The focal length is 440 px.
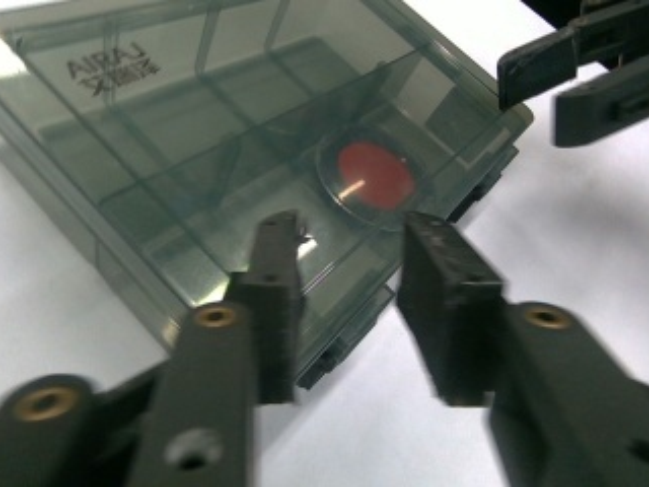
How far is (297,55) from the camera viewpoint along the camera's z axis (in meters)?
0.251

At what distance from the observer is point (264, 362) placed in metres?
0.078

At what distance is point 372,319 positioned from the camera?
138 mm

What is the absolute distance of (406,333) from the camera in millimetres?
179

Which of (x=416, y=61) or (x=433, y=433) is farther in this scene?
(x=416, y=61)

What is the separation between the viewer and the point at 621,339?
0.230m

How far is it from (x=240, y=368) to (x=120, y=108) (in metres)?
0.161

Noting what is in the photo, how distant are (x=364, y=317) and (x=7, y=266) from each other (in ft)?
0.369

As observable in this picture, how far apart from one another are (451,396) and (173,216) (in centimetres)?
10.9

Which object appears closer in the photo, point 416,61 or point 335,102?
point 335,102

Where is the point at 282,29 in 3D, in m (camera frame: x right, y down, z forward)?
(-0.023, -0.117, 0.240)

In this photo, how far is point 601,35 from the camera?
21.0 cm

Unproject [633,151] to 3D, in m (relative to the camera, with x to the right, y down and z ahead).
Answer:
(0.242, -0.072, 0.352)

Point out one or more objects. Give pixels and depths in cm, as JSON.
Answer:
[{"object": "disc", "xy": [374, 173], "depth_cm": 20.9}]

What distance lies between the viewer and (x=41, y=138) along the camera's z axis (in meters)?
0.113

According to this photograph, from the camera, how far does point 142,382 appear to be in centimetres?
6.7

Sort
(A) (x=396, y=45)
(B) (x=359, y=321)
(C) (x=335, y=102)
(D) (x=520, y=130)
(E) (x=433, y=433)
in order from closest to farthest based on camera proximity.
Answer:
(B) (x=359, y=321) → (E) (x=433, y=433) → (C) (x=335, y=102) → (D) (x=520, y=130) → (A) (x=396, y=45)

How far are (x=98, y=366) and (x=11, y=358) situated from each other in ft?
0.076
